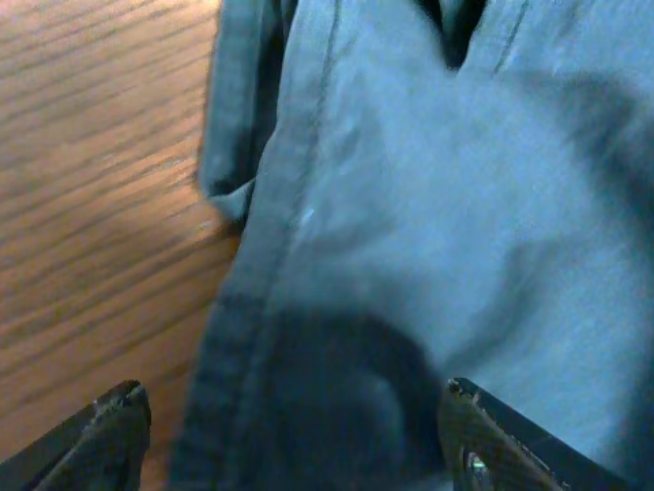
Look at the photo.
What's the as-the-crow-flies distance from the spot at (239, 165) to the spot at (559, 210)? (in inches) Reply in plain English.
The spot at (559, 210) lies at a distance from the spot at (239, 165) of about 3.7 inches.
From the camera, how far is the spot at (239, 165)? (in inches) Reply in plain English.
Relative to the camera, the spot at (239, 165) sits at a depth of 4.9 inches.
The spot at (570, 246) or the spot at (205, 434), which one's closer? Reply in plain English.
Between the spot at (205, 434) and the spot at (570, 246), the one closer to the camera is the spot at (205, 434).
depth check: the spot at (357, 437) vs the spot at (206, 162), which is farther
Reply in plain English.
Ranking the spot at (357, 437) and the spot at (206, 162) by depth, the farther comes out as the spot at (206, 162).
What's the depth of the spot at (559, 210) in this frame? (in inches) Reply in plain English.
The z-distance from the camera to the spot at (559, 210) is 5.3 inches.
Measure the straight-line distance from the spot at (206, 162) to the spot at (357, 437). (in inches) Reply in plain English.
The distance of the spot at (206, 162) from the spot at (357, 437) is about 3.3 inches.
